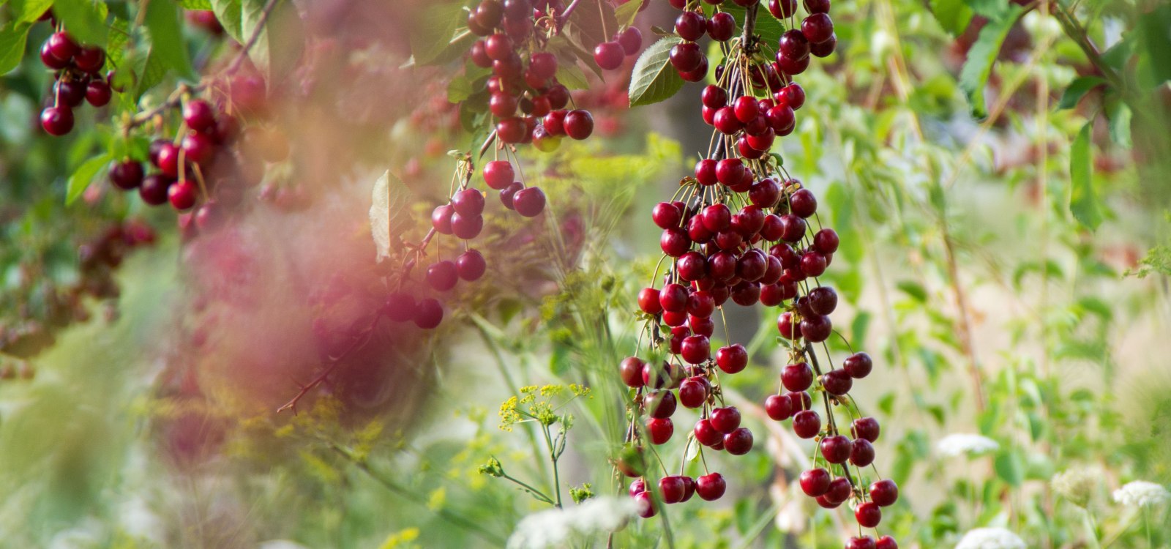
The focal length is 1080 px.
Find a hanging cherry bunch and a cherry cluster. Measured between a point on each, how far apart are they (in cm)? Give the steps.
Hanging cherry bunch: at (72, 78), depth ≈ 64.8 cm
Cherry cluster: at (193, 164), depth ≈ 70.7 cm
Difference in the image plane ≈ 6.9 cm
Depth difference = 70.7 - 64.8 = 5.9 cm
Straight-line distance = sqrt(difference in the image plane^2 + depth difference^2) = sqrt(6.9^2 + 5.9^2) = 9.1 cm
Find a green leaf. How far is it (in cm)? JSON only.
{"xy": [1082, 181], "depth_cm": 61.1}
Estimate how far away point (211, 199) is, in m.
0.729
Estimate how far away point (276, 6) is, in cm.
55.3
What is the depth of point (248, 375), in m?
0.895
